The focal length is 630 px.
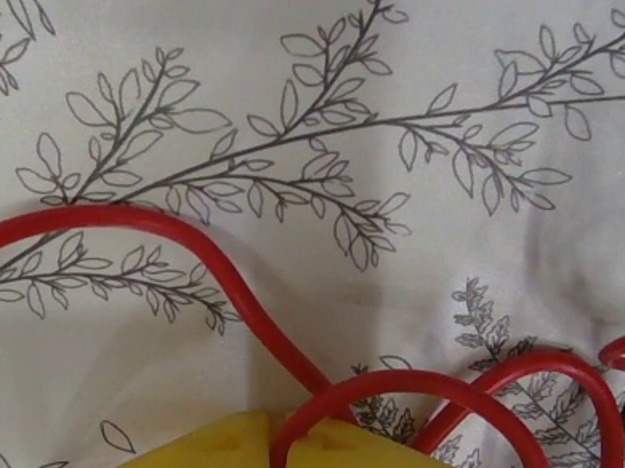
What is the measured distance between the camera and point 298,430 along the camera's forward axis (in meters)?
0.081

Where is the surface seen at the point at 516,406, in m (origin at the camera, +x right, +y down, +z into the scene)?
(0.030, 0.025, 0.095)

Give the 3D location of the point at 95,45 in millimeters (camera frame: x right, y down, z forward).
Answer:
(-26, -23, 73)

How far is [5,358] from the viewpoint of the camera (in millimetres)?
86

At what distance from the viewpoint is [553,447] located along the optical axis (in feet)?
0.322

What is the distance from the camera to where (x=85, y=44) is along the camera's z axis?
2.88 inches

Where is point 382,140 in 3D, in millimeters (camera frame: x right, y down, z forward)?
(9, -12, 80)

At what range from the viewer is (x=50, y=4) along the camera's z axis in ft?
0.234

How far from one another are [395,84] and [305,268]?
1.06 inches

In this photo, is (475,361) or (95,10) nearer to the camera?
(95,10)

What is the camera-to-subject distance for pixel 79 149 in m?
0.077

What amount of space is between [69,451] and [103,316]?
0.077 feet

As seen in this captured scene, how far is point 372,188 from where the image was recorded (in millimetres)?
82

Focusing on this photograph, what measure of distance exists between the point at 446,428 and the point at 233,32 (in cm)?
6.3

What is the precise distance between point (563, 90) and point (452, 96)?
1.4 centimetres

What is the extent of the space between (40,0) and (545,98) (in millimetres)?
63

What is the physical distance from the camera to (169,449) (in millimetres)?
78

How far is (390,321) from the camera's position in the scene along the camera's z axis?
0.292 ft

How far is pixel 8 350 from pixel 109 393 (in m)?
0.016

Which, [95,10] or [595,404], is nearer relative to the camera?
[95,10]
